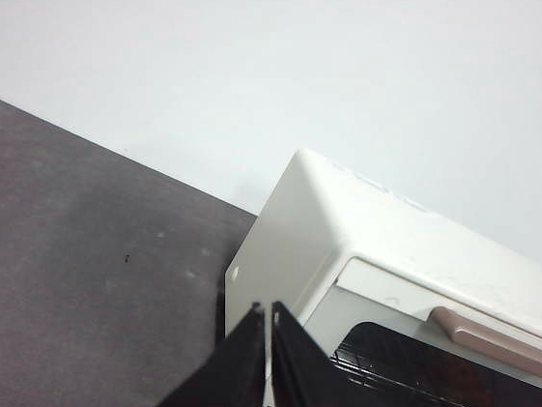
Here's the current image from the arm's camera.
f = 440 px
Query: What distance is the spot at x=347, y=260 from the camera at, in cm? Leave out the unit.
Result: 27.9
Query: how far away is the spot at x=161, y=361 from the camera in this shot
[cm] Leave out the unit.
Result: 39.6
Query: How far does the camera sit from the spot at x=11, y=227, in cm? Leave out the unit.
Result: 44.9
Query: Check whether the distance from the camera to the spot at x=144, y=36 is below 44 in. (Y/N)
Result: Y
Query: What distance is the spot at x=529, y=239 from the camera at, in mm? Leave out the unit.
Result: 867
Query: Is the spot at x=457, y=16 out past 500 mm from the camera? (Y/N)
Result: Y
